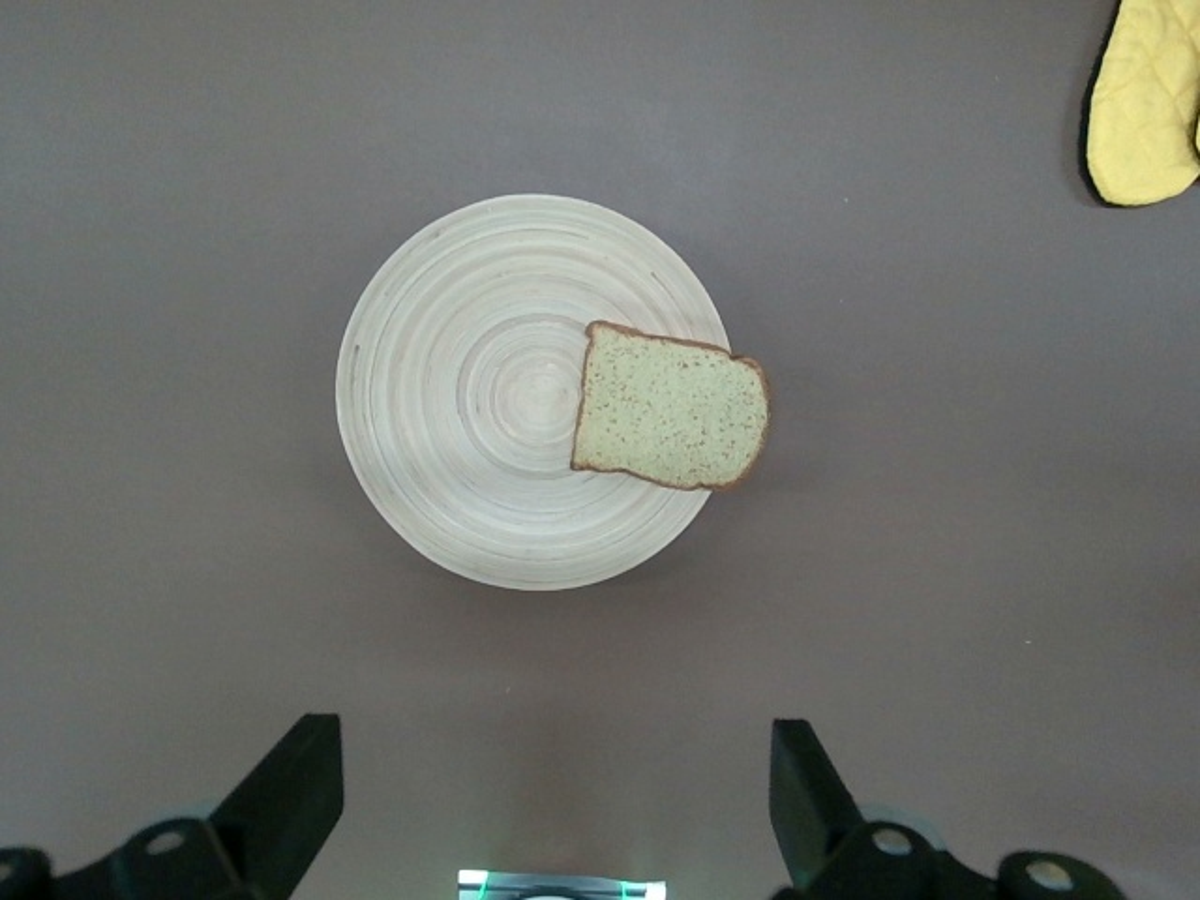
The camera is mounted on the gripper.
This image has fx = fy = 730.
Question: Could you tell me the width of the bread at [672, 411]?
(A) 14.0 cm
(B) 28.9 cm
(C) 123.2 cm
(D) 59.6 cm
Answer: A

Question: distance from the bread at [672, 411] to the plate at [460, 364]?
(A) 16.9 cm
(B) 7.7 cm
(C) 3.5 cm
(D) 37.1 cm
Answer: A

